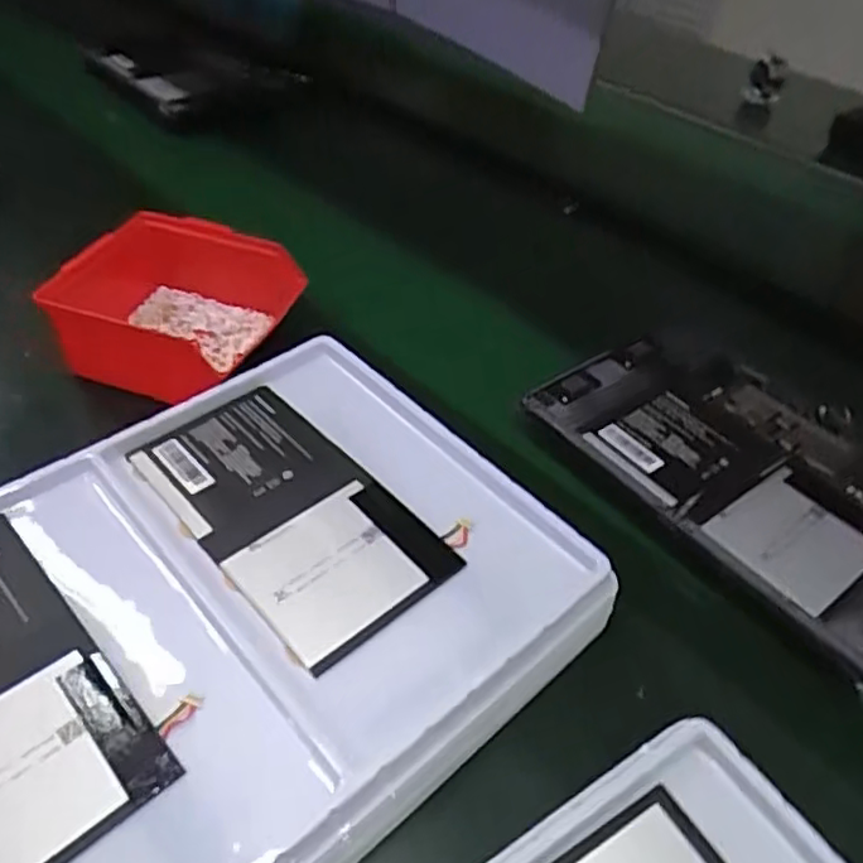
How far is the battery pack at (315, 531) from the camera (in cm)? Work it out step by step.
Edge pixels: (211, 409), (392, 621)
Physical size: about 14.6 cm
Size in pixels = sqrt((392 - 211)^2 + (621 - 409)^2) = 279 px
Focal length: about 760 px
Distance = focal length * physical size / size in pixels = 760 * 14.6 / 279 = 39.8 cm
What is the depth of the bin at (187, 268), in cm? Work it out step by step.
Edge pixels: (82, 378), (249, 235)
Physical size: about 15.3 cm
Size in pixels = sqrt((249 - 82)^2 + (378 - 235)^2) = 220 px
Distance = focal length * physical size / size in pixels = 760 * 15.3 / 220 = 52.9 cm
